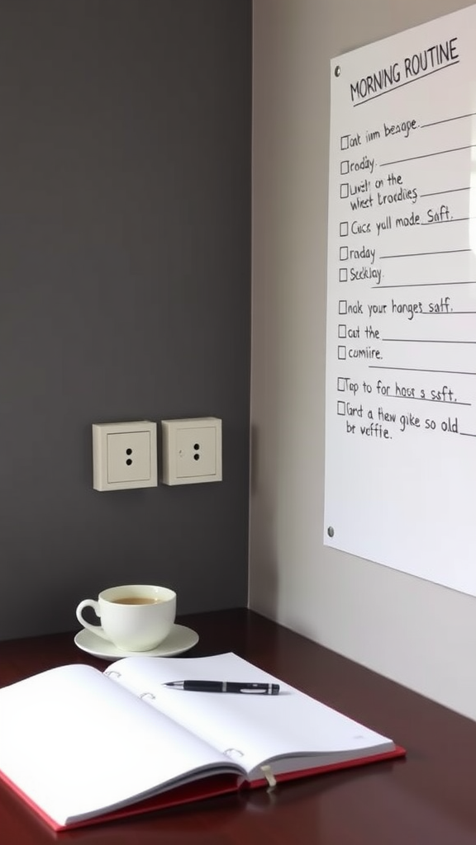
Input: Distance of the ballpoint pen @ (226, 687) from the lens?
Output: 6.0 feet.
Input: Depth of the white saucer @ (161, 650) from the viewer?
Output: 6.5 feet.
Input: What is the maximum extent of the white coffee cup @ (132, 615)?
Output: 0.4 feet.
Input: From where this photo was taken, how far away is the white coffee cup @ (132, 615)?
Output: 6.4 feet.
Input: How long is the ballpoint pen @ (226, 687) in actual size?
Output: 0.4 feet.
